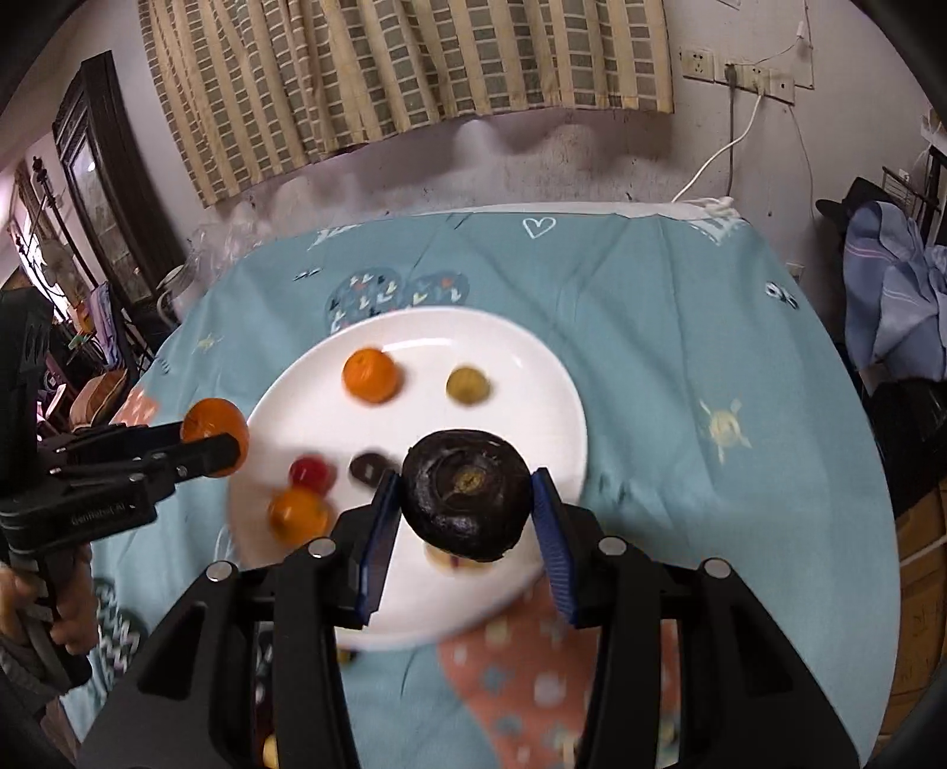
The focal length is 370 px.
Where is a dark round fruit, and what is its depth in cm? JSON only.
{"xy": [468, 487], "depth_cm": 11.0}
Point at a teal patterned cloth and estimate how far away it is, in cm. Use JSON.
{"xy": [731, 444], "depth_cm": 19.0}
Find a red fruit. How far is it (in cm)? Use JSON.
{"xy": [311, 471], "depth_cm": 22.6}
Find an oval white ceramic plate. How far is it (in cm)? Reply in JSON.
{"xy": [534, 407], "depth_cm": 23.9}
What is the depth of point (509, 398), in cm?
25.4
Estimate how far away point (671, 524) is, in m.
0.17
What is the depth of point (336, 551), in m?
0.07
